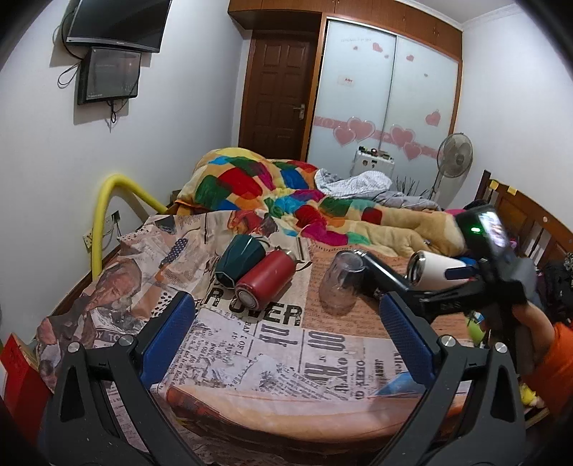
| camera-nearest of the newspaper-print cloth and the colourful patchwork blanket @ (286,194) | The newspaper-print cloth. |
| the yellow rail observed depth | 0.852 m. |
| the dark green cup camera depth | 0.364 m. |
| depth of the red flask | 0.334 m. |
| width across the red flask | 0.060 m. |
